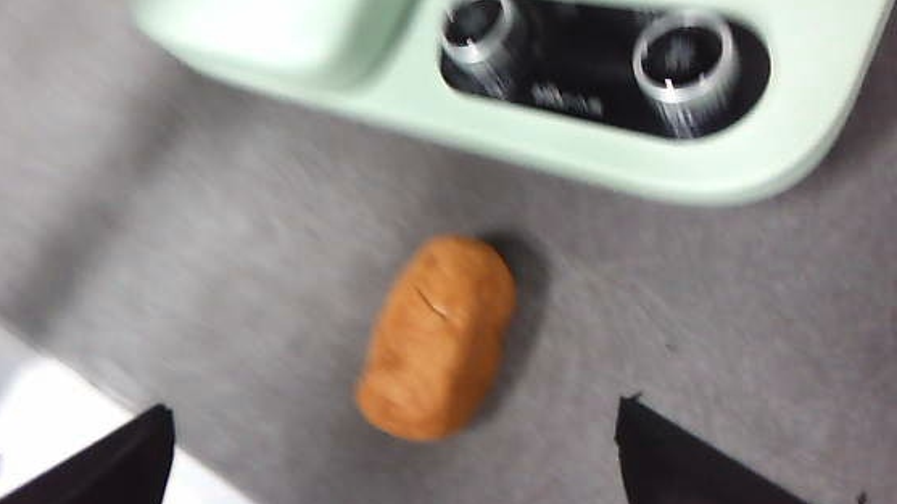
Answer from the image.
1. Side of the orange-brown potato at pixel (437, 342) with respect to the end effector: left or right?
right
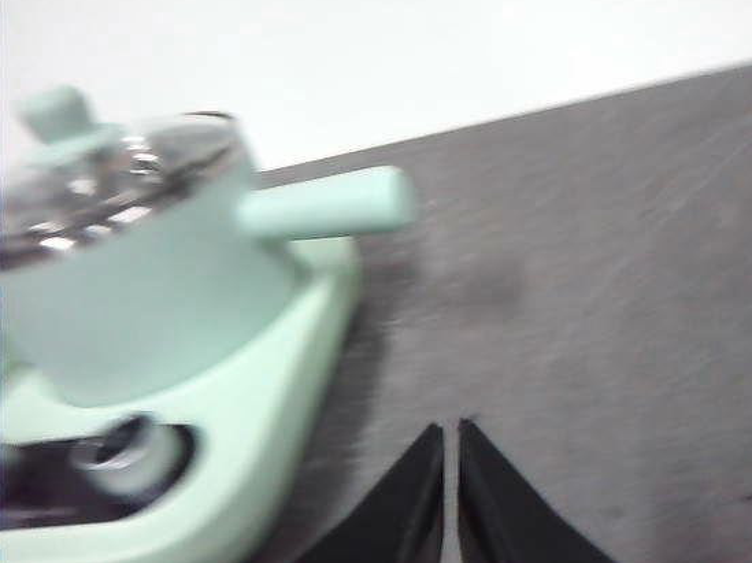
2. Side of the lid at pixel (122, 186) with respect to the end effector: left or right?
left
